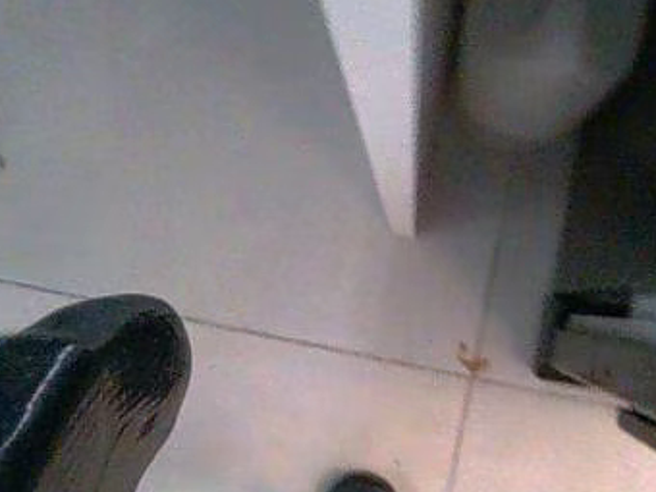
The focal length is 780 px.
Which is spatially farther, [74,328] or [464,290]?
[464,290]

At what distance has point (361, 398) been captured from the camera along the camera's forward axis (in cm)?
63.8

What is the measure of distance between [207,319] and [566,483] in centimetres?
32.1

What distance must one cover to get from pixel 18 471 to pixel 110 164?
2.028 ft

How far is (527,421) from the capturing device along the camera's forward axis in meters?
0.622

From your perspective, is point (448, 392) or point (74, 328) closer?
point (74, 328)

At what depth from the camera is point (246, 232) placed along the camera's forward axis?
648mm

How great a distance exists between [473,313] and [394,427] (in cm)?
11.3

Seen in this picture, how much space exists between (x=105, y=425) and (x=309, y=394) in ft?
1.879

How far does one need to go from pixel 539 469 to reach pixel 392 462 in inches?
4.68

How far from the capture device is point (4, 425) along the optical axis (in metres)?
0.067

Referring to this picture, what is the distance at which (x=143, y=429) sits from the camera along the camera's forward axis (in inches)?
3.63

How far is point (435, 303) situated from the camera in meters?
0.631

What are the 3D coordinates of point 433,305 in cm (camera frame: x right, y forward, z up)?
(8.6, 63.2, -4.9)

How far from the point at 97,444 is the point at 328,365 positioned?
0.571 meters

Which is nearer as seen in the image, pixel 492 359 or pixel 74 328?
pixel 74 328

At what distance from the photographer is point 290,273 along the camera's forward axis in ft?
2.114

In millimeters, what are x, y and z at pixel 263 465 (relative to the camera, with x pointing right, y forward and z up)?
(-53, 640, -181)

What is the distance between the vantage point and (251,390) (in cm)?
64.5

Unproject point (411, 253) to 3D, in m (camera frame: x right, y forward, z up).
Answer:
(0.069, 0.633, -0.007)

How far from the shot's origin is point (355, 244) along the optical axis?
0.638m
